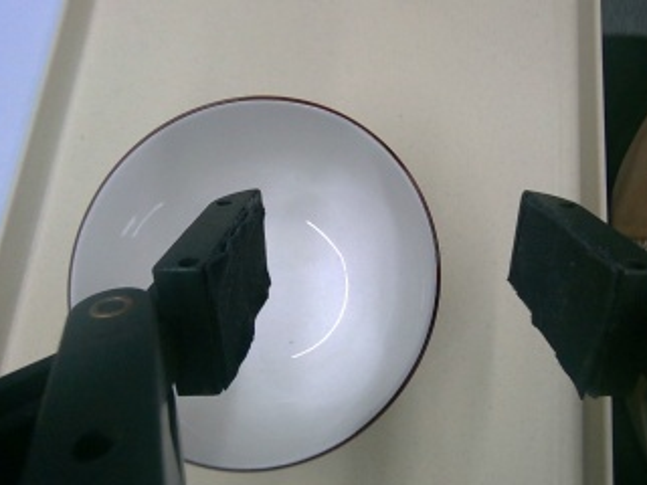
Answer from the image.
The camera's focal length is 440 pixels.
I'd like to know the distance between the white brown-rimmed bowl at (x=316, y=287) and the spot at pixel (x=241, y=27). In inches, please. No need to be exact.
6
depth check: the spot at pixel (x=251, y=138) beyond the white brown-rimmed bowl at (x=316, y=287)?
No
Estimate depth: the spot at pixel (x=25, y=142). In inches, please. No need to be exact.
9
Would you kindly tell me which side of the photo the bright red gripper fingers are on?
The gripper fingers are actually black rather than bright red, and there is one on the left and one on the right.
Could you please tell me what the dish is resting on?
The dish is resting on a cream-coloured tray.
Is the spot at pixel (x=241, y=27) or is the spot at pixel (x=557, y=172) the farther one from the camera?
spot at pixel (x=241, y=27)
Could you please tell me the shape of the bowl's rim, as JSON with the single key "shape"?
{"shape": "round"}
